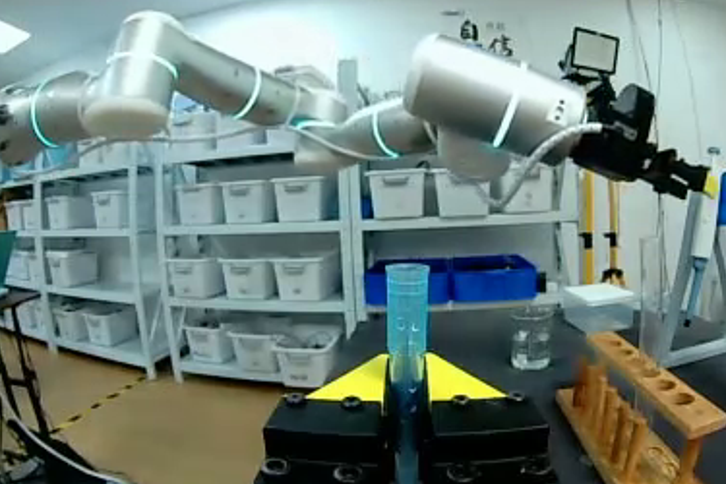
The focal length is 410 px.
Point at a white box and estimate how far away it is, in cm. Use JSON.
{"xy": [393, 188], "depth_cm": 197.6}
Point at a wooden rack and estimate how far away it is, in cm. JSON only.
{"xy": [653, 483], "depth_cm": 22.8}
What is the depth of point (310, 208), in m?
2.086
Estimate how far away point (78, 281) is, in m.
2.259
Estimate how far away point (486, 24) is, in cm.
254.7
